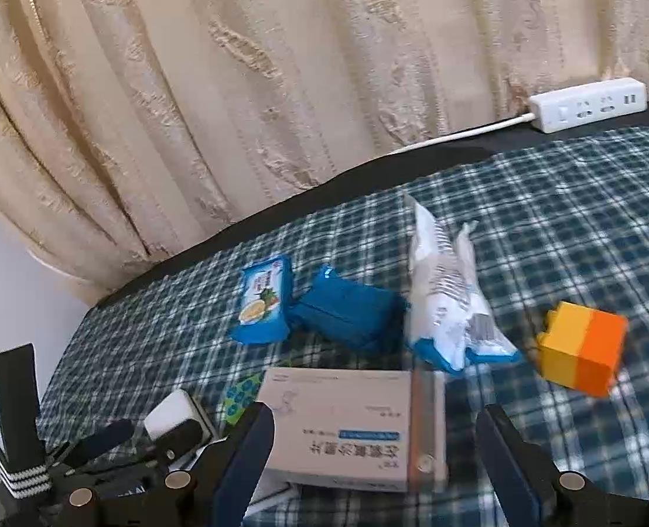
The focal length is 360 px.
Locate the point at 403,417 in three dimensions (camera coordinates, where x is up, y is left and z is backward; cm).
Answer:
(-7.3, -3.7, -15.8)

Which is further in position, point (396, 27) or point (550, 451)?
point (396, 27)

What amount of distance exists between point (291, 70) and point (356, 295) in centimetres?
29.8

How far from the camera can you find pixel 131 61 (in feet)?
1.20

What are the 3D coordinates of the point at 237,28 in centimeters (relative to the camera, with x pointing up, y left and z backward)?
(28.2, 11.2, -35.7)

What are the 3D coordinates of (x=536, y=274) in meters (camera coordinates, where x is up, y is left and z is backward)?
(-0.004, -0.144, -0.217)

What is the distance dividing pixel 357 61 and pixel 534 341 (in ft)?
1.16

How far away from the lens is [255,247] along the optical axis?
453 mm

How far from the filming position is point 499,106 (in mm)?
394

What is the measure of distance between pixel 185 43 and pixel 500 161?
0.40 metres

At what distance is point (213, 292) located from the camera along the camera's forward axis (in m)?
0.42

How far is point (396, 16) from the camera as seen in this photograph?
0.33 meters

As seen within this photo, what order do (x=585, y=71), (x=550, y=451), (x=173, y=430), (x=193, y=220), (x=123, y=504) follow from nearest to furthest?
(x=123, y=504), (x=550, y=451), (x=173, y=430), (x=585, y=71), (x=193, y=220)

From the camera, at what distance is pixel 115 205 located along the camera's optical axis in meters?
0.51

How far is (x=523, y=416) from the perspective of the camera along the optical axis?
0.494ft

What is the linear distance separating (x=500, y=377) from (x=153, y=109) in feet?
1.59

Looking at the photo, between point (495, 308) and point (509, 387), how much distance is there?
0.06 m

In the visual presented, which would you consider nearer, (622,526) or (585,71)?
(622,526)

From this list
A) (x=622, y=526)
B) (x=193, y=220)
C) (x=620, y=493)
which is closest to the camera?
(x=622, y=526)

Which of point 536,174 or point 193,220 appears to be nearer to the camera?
point 536,174

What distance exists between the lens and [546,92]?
14.34 inches

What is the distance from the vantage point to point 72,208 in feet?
1.60

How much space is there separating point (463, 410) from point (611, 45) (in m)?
0.48
